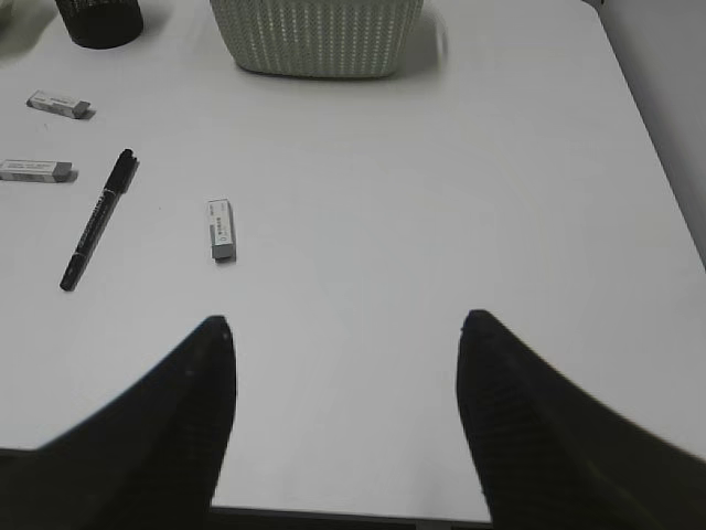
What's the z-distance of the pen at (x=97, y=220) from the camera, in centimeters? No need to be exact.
42
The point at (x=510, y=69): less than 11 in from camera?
No.
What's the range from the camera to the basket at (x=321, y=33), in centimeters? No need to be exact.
49
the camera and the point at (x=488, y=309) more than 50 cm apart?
No.
